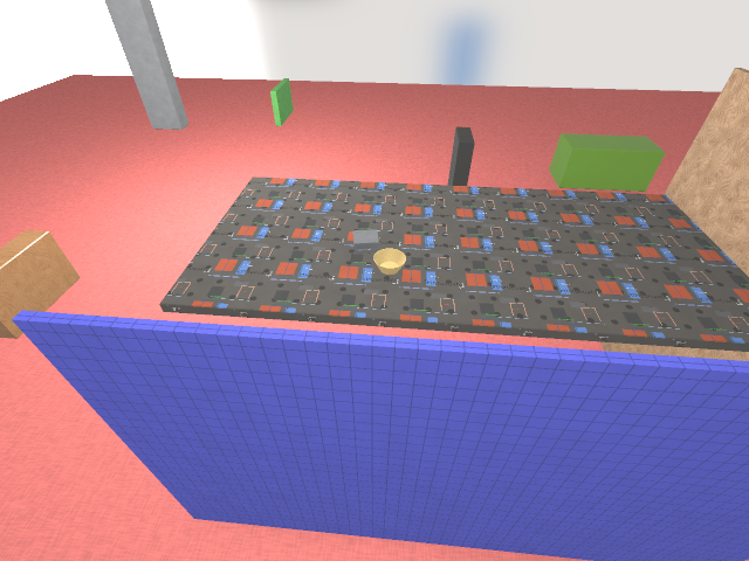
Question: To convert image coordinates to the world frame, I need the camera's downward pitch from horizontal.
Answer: Approximately 41 degrees.

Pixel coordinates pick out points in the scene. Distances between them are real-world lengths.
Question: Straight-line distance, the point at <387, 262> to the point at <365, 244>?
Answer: Approximately 8.0 cm.

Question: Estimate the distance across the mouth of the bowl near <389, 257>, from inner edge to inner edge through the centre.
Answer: Approximately 8.1 cm.

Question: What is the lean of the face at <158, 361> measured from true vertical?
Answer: Approximately 0 degrees.

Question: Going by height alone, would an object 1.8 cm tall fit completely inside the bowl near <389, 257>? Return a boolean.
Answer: True

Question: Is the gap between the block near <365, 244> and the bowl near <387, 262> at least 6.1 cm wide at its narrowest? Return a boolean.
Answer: False

